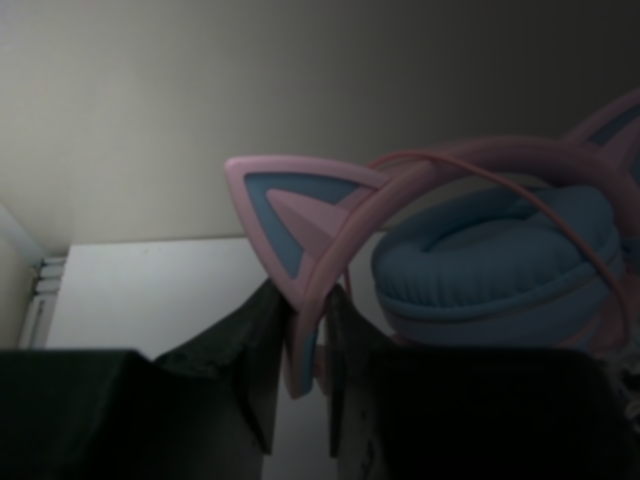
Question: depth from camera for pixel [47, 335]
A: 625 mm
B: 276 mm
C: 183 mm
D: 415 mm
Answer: A

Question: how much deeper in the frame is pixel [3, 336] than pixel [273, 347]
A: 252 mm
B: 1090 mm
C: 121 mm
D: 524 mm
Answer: D

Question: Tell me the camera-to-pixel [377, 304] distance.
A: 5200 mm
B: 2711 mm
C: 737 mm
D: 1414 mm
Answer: C

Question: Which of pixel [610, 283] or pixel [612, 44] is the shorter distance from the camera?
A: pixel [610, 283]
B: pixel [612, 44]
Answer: A

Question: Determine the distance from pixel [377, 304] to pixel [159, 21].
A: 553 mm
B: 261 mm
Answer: A

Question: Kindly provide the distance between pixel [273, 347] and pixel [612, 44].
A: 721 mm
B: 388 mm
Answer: A

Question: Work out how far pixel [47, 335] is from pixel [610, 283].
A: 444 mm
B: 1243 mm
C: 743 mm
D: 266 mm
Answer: C

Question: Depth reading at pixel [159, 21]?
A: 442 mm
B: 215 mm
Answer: A

